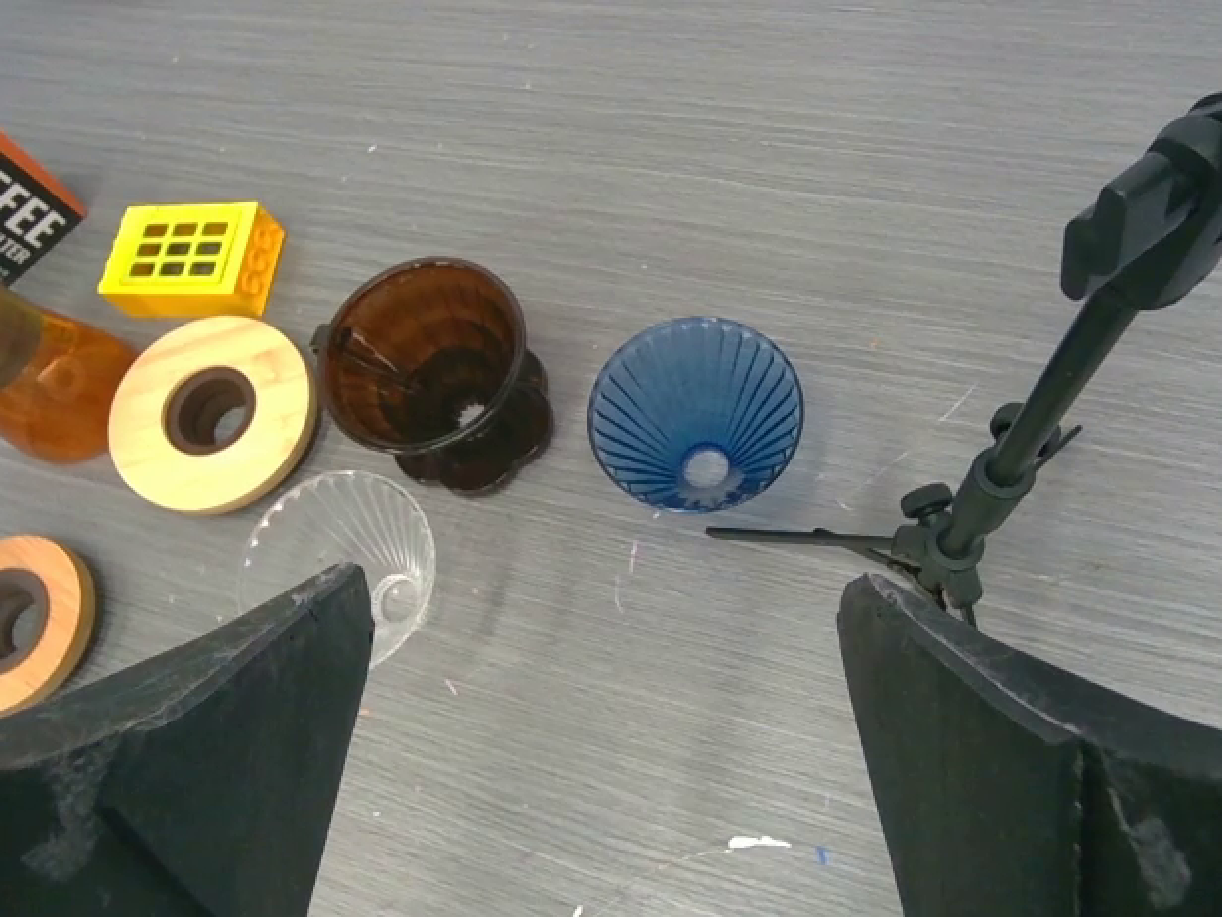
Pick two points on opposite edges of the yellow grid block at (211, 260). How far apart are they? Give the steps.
True span ~ 10.5 cm
Opposite edges: (108, 260), (276, 260)
Span in pixels = 276 - 108 = 168 px
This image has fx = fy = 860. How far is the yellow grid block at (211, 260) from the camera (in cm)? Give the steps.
Depth = focal length * true span / span in pixels = 860 * 10.5 / 168 = 53.8 cm
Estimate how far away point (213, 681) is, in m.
0.094
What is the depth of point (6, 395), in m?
0.470
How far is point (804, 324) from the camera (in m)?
0.473
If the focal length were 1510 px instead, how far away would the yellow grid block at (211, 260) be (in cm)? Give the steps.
Depth = focal length * true span / span in pixels = 1510 * 10.5 / 168 = 94.4 cm
